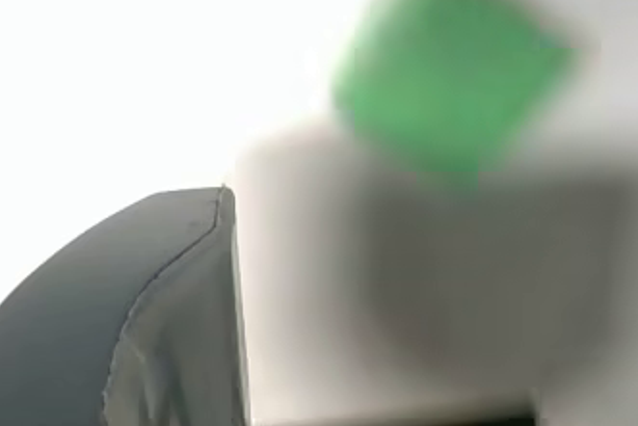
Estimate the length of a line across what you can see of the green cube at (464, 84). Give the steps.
Physical span: about 4.4 cm
Edges: (367, 16), (523, 126)
Span in the image = sqrt((523 - 367)^2 + (126 - 16)^2) = 191 px
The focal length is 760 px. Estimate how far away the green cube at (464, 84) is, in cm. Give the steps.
Distance from the camera = focal length * physical span / span in the image = 760 * 4.4 / 191 = 17.5 cm
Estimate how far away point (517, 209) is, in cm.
22.2
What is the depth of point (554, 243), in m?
0.23
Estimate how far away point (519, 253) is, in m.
0.23
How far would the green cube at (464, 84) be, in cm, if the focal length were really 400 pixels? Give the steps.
Distance from the camera = focal length * physical span / span in the image = 400 * 4.4 / 191 = 9.2 cm
